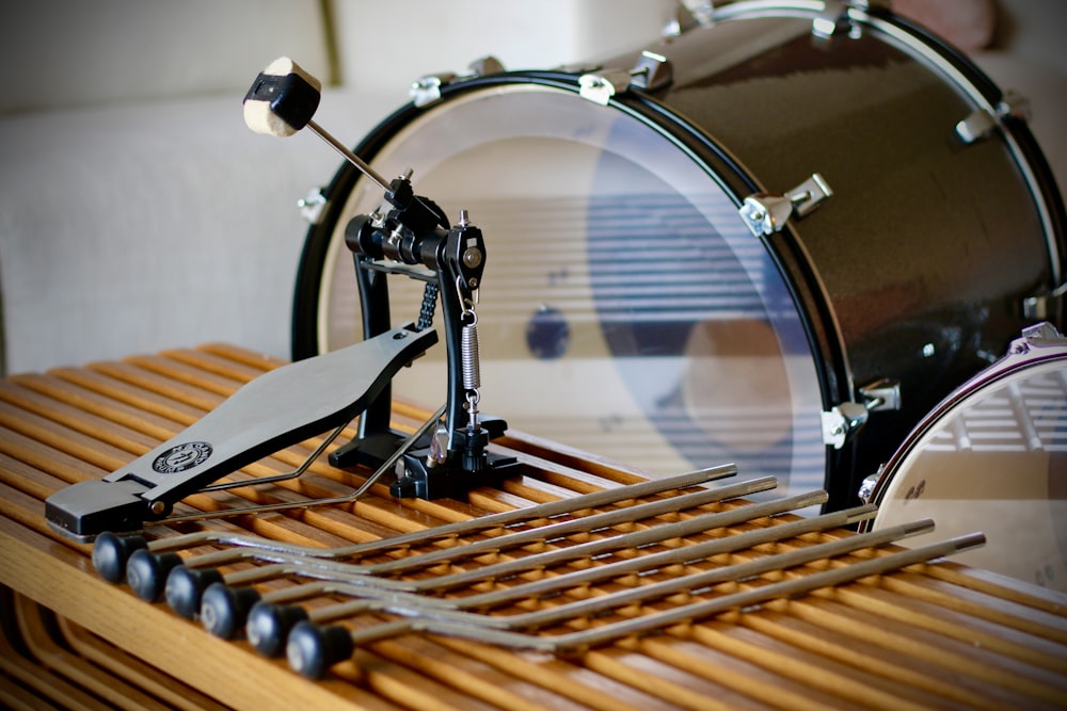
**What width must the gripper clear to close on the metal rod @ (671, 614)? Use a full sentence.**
The physical width of the metal rod @ (671, 614) comes out to 0.01 m.

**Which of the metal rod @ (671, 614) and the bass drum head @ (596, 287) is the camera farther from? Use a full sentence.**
Of the metal rod @ (671, 614) and the bass drum head @ (596, 287), the one sitting further away is the bass drum head.

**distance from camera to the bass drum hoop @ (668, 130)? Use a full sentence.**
The range from the camera to the bass drum hoop @ (668, 130) is 1.62 m.

